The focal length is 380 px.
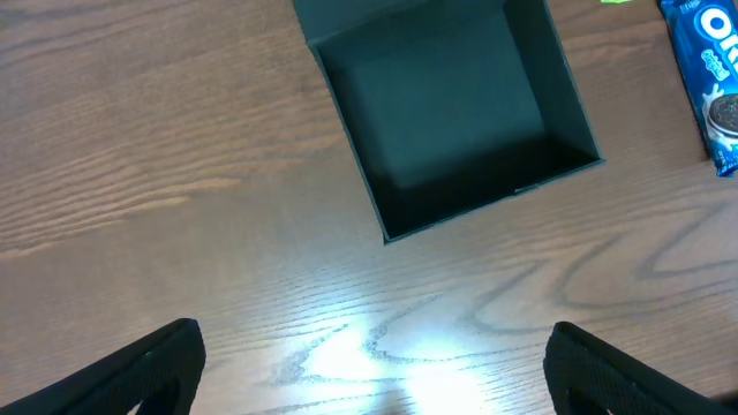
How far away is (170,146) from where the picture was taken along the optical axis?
40.0 centimetres

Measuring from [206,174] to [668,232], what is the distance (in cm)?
49.4

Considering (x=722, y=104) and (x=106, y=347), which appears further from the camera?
(x=106, y=347)

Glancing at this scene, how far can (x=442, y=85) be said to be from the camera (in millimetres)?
390

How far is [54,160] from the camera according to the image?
1.327ft

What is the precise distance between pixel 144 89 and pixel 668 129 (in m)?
0.553

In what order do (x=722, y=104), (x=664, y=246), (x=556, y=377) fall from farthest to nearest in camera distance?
(x=664, y=246), (x=722, y=104), (x=556, y=377)

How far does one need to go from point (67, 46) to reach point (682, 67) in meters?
0.641

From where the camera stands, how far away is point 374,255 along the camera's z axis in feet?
1.317

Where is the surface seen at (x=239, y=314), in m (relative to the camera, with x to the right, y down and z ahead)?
(-0.145, 0.116, 0.409)

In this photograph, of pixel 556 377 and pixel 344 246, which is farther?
pixel 344 246

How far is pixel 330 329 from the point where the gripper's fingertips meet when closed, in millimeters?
330

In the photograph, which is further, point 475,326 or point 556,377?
point 475,326

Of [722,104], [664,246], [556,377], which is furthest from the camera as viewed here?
[664,246]

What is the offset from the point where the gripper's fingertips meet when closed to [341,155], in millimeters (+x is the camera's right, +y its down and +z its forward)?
(-31, -89, 301)

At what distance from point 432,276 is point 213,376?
0.267 meters

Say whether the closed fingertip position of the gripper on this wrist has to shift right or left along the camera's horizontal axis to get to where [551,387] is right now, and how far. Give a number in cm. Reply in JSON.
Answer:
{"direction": "right", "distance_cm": 4.6}

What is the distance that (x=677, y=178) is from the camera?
38.8 centimetres

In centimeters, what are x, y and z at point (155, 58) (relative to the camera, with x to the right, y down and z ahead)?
(-23.1, -15.9, 39.6)

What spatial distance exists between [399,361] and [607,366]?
1.191 feet

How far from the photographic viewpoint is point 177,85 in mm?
396

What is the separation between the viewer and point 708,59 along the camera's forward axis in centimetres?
35.0

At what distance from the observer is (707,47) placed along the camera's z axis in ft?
1.144

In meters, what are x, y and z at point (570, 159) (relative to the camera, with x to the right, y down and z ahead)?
(0.191, -0.046, 0.359)

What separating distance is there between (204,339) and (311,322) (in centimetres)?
12.1

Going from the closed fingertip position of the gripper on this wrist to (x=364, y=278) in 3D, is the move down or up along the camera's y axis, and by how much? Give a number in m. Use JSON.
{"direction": "down", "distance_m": 0.042}

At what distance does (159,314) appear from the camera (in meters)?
0.411
